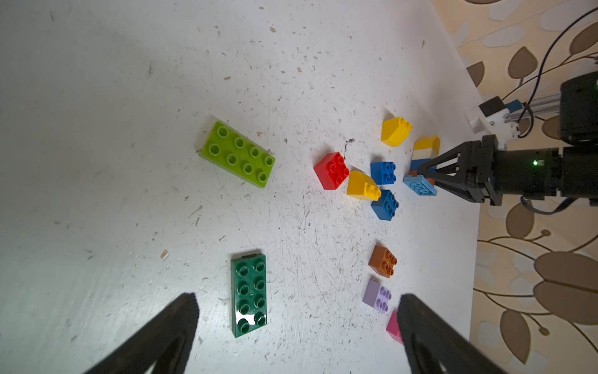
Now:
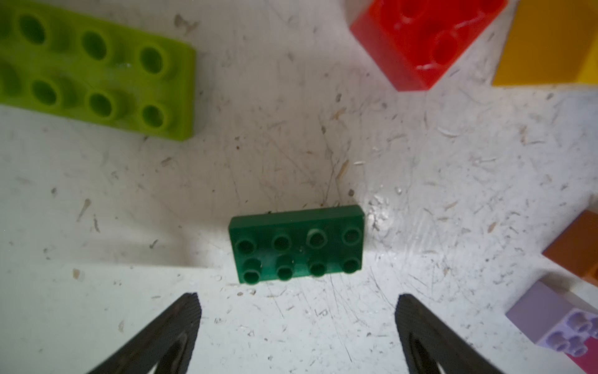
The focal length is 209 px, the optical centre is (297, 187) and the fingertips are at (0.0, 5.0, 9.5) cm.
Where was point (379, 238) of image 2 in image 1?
[317, 249]
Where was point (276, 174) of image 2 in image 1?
[285, 210]
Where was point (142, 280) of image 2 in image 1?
[203, 263]
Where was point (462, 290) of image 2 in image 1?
[346, 283]
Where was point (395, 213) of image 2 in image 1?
[323, 236]
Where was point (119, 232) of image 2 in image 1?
[207, 227]
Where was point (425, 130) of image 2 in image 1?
[331, 204]
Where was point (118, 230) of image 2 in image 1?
[207, 226]
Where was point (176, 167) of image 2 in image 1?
[249, 199]
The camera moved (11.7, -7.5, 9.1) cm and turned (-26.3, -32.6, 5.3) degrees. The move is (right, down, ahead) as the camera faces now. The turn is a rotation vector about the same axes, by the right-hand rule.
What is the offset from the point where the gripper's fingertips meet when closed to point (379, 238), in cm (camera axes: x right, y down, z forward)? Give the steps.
In image 1: (317, 249)
Lens distortion: small
Corrected for the turn = (317, 249) rotated by (26.3, 32.6, -5.3) degrees = (462, 142)
Disparity in y = 142 − 238 = -96 px
Pixels from centre = 142 − 187 = -45 px
Depth = (focal length × move down − pixels from centre × move ahead) / disparity = (209 × (-7.5) − (-45) × 9.1) / (-96) = (-1567.5 − (-409.5)) / (-96) = -1158 / (-96) = 12.1 cm
Right of the camera ≈ 4.7 cm
Down from the camera ≈ 2.8 cm
From the fingertips = (right, down, depth) − fingertips = (4.7, 2.8, 12.1) − (0.0, 5.0, 9.5) = (4.7, -2.2, 2.6) cm
Between the fingers? no
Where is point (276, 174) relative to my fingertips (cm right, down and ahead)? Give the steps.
In image 1: (285, 210)
Lens distortion: small
Corrected for the turn = (285, 210) rotated by (26.3, 32.6, -5.3) degrees = (418, 98)
Disparity in x = 418 − 276 = 142 px
Pixels from centre = 418 − 297 = 121 px
Depth = (focal length × move right − pixels from centre × move ahead) / disparity = (209 × 11.7 − 121 × 9.1) / 142 = (2445.3 − 1101.1) / 142 = 1344.2 / 142 = 9.5 cm
Right of the camera = (x − centre x) × depth / focal length = (276 − 297) × 9.5 / 209 = -1.0 cm
Down from the camera = (y − centre y) × depth / focal length = (174 − 187) × 9.5 / 209 = -0.6 cm
From the fingertips = (right, down, depth) − fingertips = (-1.0, -0.6, 9.5) − (0.0, 5.0, 9.5) = (-1.0, -5.6, 0.0) cm
Between the fingers? no
